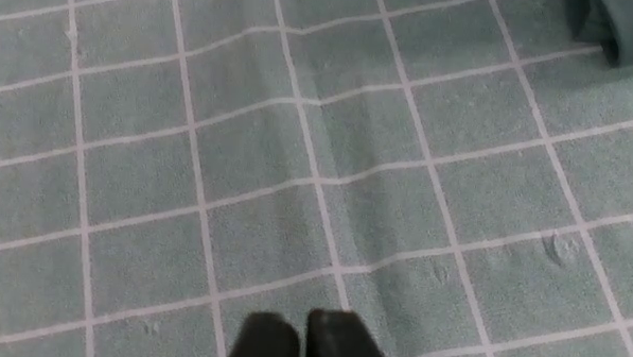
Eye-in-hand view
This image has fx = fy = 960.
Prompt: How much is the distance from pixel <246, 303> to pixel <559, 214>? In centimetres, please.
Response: ~12.2 cm

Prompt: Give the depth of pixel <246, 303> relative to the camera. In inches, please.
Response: ~13.9 in

